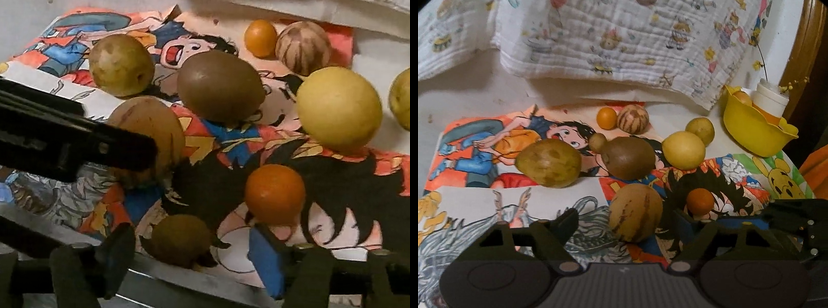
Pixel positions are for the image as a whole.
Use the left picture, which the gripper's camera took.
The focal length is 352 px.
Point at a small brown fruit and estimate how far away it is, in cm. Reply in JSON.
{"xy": [180, 240], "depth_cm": 16.9}
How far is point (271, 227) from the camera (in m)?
0.189
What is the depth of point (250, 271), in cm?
17.2
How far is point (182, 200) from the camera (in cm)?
21.2
